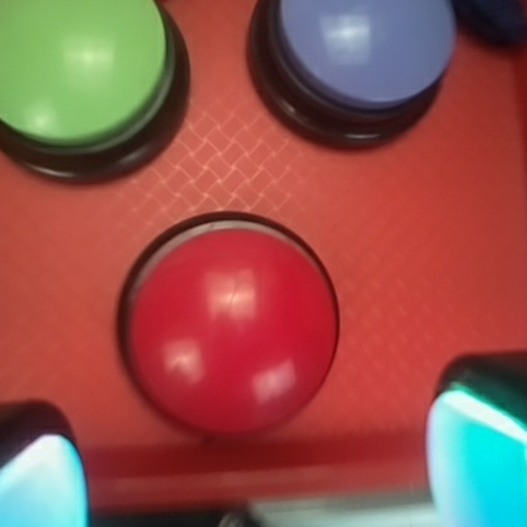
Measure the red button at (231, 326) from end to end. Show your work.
True size ≈ 7.5 cm
Edges: (125, 338), (337, 315)
Size in pixels = √((337 − 125)² + (338 − 315)²) = 213 px
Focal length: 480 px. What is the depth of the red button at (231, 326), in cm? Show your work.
Depth = focal length × true size / size in pixels = 480 × 7.5 / 213 = 16.9 cm
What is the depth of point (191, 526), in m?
0.173
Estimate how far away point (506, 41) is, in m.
0.220
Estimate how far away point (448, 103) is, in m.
0.220
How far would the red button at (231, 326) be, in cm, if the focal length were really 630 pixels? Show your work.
Depth = focal length × true size / size in pixels = 630 × 7.5 / 213 = 22.2 cm
